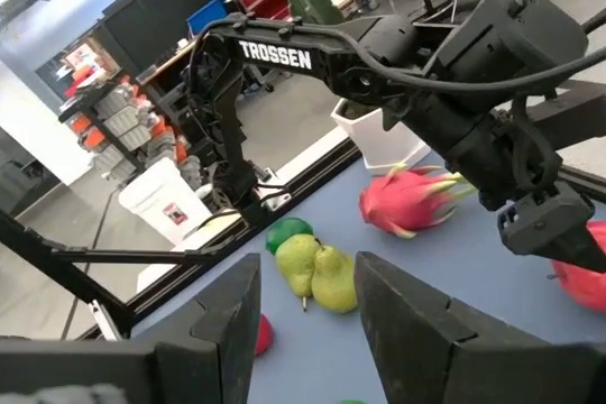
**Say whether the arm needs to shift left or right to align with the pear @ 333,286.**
right

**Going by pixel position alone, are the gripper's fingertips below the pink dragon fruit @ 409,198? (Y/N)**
Y

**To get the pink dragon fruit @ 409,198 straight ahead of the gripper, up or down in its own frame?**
down

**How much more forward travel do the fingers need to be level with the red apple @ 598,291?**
17.9cm

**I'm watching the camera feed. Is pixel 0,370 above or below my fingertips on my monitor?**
below

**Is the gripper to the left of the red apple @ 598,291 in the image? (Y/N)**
Y

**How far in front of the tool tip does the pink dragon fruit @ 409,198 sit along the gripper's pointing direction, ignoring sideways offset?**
37.1cm

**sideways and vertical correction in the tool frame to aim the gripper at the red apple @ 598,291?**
right: 28.1cm and down: 13.0cm

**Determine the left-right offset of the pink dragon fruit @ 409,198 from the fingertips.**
right: 17.6cm

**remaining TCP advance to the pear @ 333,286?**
31.2cm

